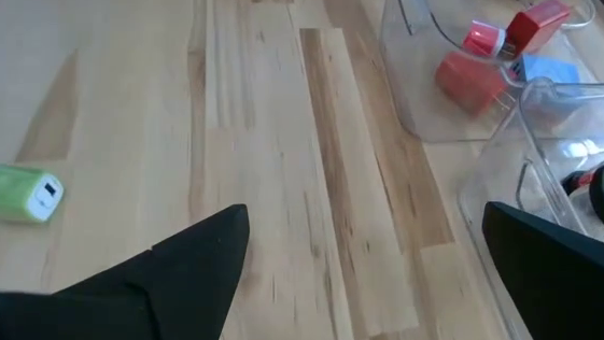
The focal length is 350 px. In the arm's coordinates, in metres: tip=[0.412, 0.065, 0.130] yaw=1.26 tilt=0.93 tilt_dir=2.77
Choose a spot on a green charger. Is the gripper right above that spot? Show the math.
Green charger: at (26, 189)
Going straight down, the gripper lands at: (338, 299)
Error right in the picture: about -0.190 m
Error up in the picture: about 0.048 m
Picture right, in the arm's axes = (cos(yaw), sin(yaw)) = (cos(1.26), sin(1.26)) = (0.306, 0.952)
Picture up, in the arm's axes = (-sin(yaw), cos(yaw)) = (-0.952, 0.306)
Move = error right * picture right + error up * picture up = -0.190 * (0.306, 0.952) + 0.048 * (-0.952, 0.306) = (-0.104, -0.166) m
New position = tip + move = (0.412, 0.065) + (-0.104, -0.166) = (0.308, -0.101) m
Length of the move = sqrt((-0.104)^2 + (-0.166)^2) = 0.196 m
Lined up (within 0.02 m)? 0.196 >= 0.02, so no
